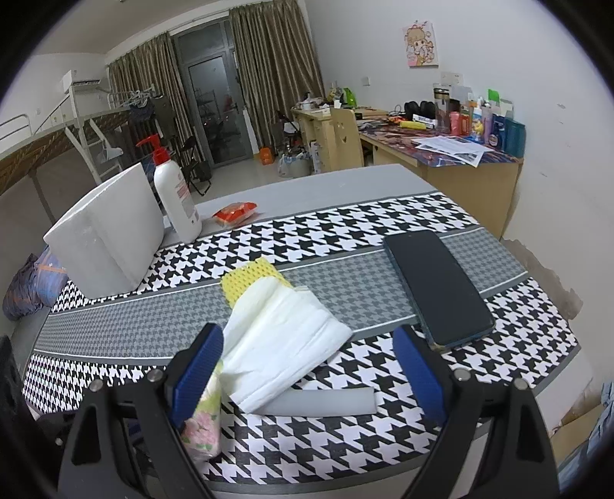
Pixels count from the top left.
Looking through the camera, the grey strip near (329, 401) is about 153mm away.
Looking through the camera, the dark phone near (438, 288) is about 210mm away.
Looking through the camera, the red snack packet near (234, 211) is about 379mm away.
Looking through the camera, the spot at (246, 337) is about 201mm away.
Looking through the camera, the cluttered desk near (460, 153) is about 557mm away.
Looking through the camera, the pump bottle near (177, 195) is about 326mm away.
